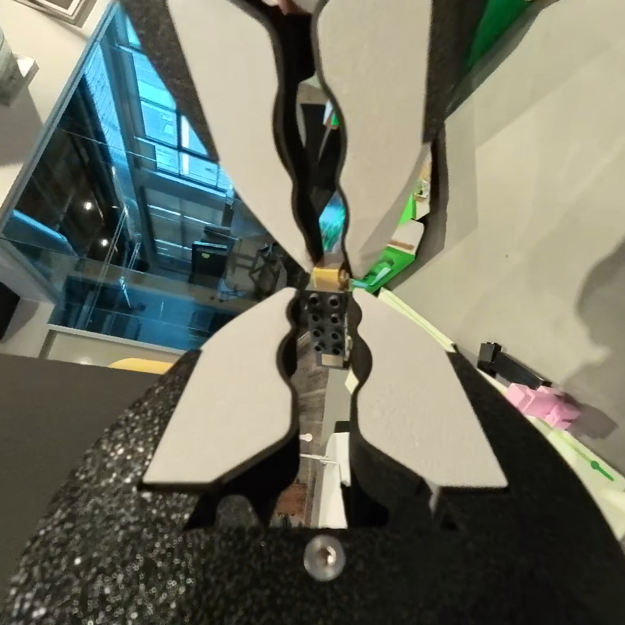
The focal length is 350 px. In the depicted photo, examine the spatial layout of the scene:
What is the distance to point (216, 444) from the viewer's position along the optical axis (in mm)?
70

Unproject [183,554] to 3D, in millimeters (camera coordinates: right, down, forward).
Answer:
(-19, 35, 50)

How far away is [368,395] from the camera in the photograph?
0.081m

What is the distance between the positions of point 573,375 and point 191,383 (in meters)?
0.255

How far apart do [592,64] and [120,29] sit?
16.625 ft

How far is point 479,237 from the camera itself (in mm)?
356

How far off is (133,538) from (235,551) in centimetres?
1.8

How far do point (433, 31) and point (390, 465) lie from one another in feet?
0.319

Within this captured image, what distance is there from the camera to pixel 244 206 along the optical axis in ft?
14.502

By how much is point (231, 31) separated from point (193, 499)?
0.361 ft

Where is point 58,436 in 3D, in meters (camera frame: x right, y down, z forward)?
(-0.332, 0.163, 0.458)

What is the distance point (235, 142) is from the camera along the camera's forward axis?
110 mm

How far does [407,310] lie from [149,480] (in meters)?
0.421

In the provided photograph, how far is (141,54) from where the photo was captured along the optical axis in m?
4.113

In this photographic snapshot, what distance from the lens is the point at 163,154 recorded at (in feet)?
16.248

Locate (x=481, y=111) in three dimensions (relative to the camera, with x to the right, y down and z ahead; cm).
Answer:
(19.9, -23.5, 40.6)

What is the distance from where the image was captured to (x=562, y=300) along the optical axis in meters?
0.251

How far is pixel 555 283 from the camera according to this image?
10.25 inches
